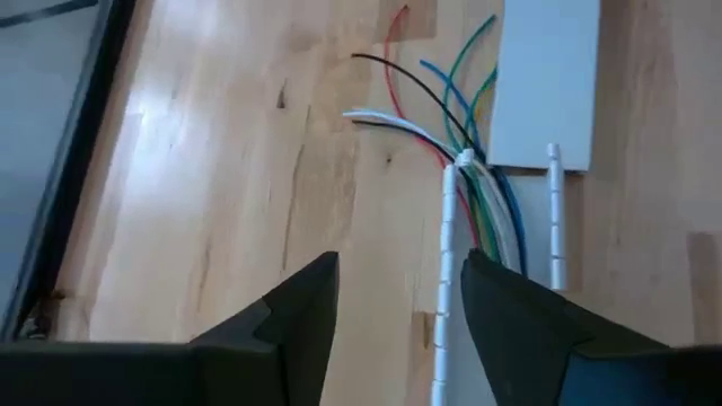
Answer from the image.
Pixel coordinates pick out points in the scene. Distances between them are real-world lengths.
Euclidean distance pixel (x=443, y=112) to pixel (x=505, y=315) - 0.183 m
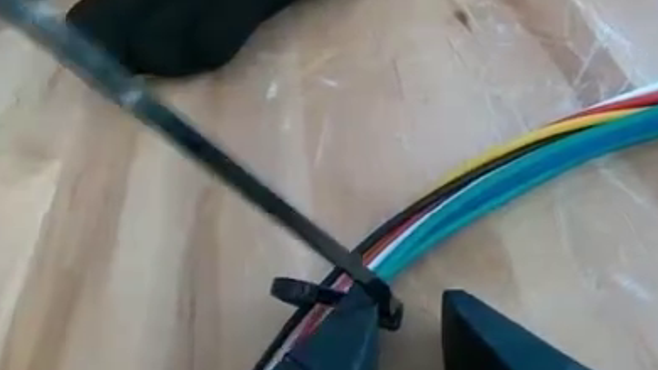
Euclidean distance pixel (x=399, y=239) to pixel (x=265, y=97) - 0.079 m
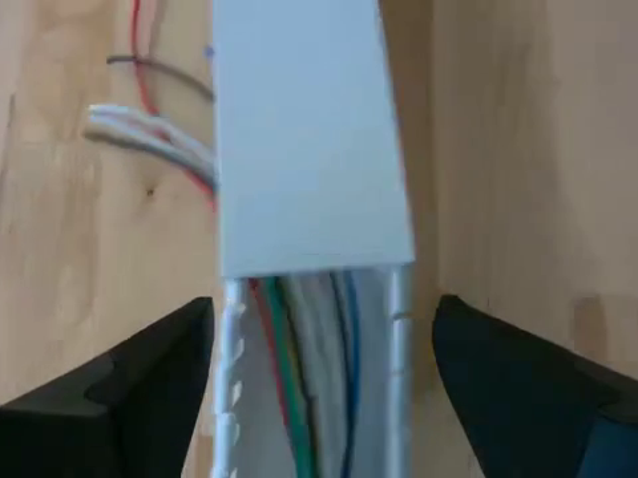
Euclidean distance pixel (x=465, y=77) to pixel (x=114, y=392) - 0.173 m
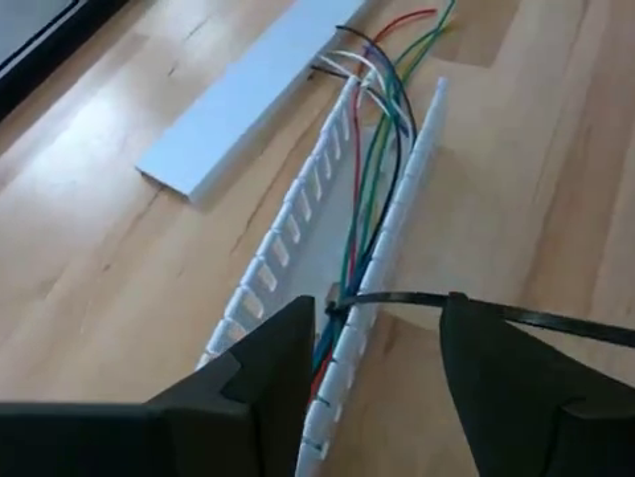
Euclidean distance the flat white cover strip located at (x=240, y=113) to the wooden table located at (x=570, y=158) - 0.209 m
